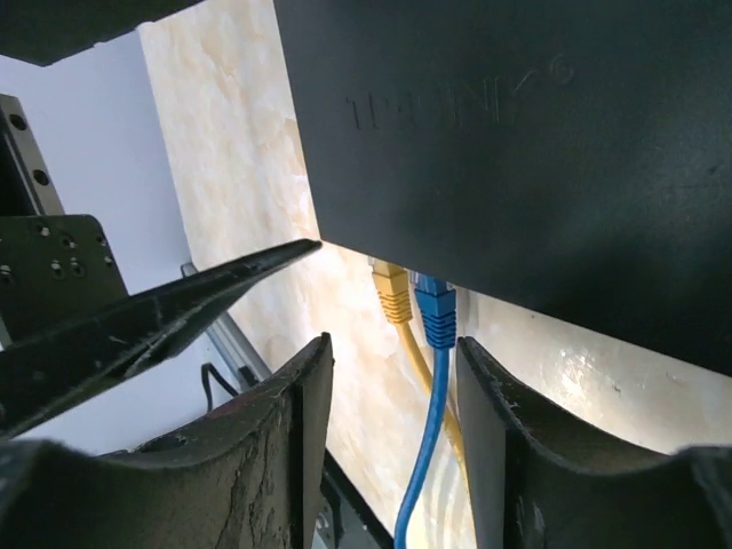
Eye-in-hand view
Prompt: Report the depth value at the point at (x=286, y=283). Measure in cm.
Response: Close to 35 cm.

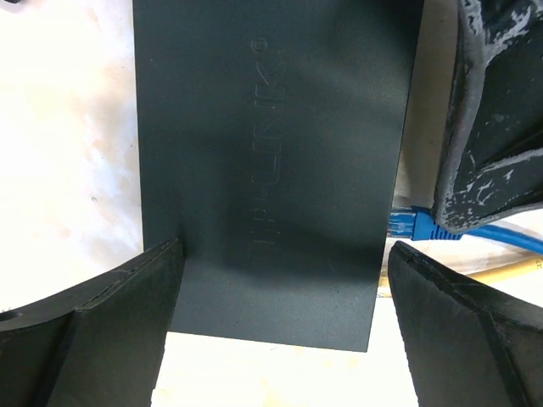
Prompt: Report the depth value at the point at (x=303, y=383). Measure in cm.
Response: Close to 20 cm.

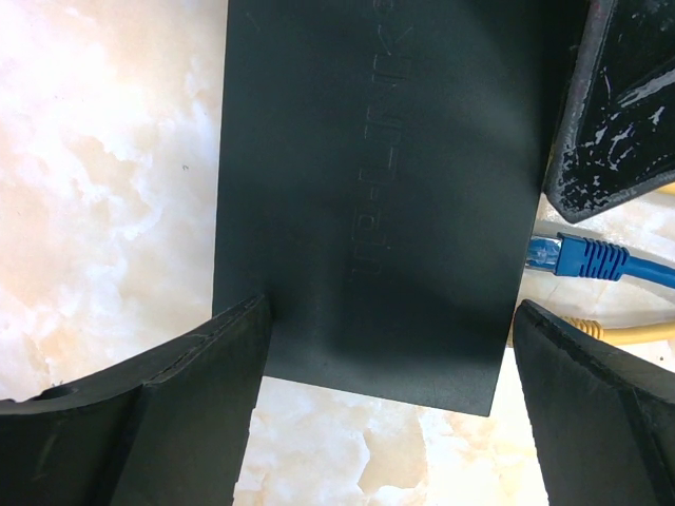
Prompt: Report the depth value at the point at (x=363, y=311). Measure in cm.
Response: Close to 15 cm.

